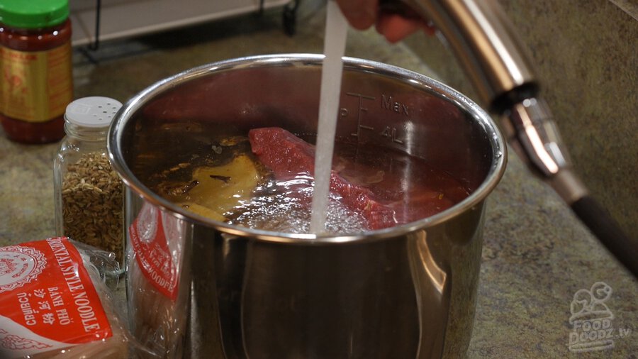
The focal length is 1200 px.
- what depth is the red raw meat seen at x=351, y=195 at
Answer in centimeters. A rough figure will do. Digits only.
= 72
- The glass spice jar seen at x=88, y=177 is less than 200 cm from camera, true?
= Yes
- Figure out the depth difference between the point at x=241, y=152 and the closer point at x=473, y=242
Answer in centimeters. A rough figure will do. Digits only.
= 15
- Please report the distance between the lens and the instant pot inner pot seen at x=296, y=113. Answer in centimeters. A rough figure will do. Digits only.
= 77
- What distance separates the point at x=251, y=174 from the camera? Answer in centimeters. A rough figure will do. Digits only.
= 76
- How far is the point at x=47, y=89 from where the picture was taken? Answer in centimeters. A rough figure will do. Digits only.
= 86
